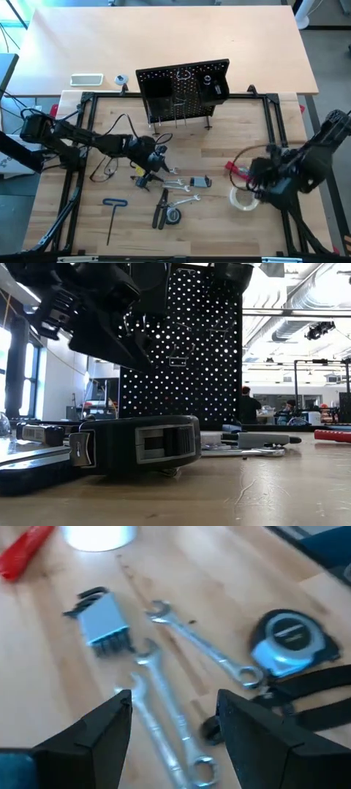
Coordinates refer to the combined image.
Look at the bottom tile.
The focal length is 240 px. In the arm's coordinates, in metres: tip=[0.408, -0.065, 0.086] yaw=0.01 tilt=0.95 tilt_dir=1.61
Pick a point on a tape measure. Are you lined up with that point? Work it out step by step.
Tape measure: pixel (290, 635)
Where the gripper would land if it went straight down: (175, 750)
Error right in the image: about 0.105 m
Error up in the image: about 0.089 m
Image right, in the arm's axes = (cos(yaw), sin(yaw)) = (cos(0.01), sin(0.01)) = (1.000, 0.010)
Image up, in the arm's axes = (-sin(yaw), cos(yaw)) = (-0.010, 1.000)
Move = error right * image right + error up * image up = 0.105 * (1.000, 0.010) + 0.089 * (-0.010, 1.000) = (0.104, 0.090) m
Target = tip + move = (0.408, -0.065) + (0.104, 0.090) = (0.512, 0.025) m
Length of the move = sqrt(0.104^2 + 0.090^2) = 0.138 m
Lined up (within 0.02 m)? 0.138 >= 0.02, so no
